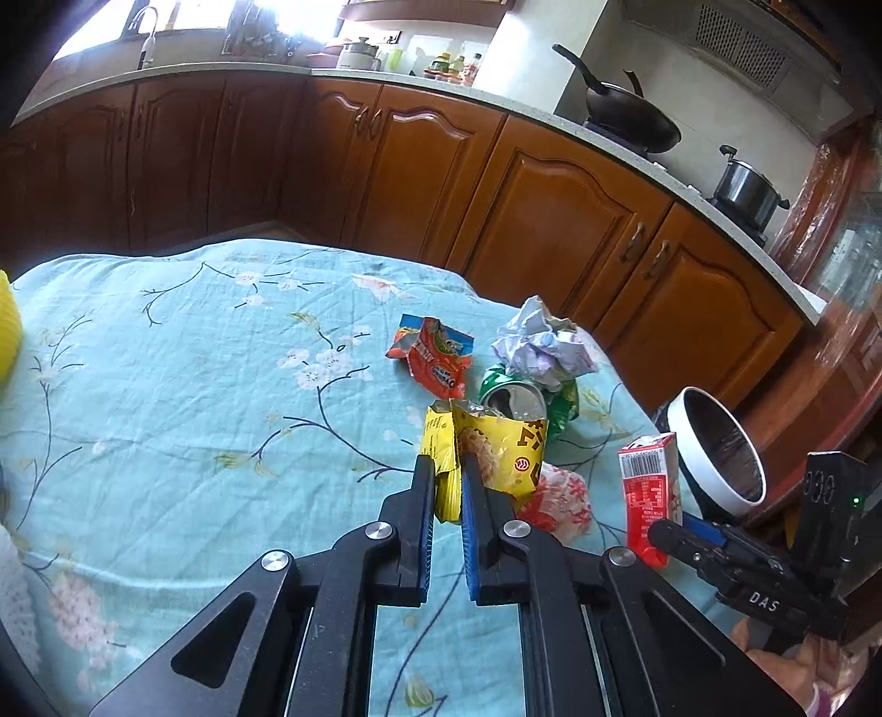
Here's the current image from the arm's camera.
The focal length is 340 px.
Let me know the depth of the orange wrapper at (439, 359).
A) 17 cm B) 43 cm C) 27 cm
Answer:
C)
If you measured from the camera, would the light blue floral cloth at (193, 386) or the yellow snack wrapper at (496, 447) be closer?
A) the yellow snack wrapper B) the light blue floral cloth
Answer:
A)
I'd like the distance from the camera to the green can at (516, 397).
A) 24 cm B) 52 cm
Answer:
A)
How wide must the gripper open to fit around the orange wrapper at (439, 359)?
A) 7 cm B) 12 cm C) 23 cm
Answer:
A)
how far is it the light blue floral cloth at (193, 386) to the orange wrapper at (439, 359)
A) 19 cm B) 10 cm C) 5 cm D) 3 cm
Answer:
A)
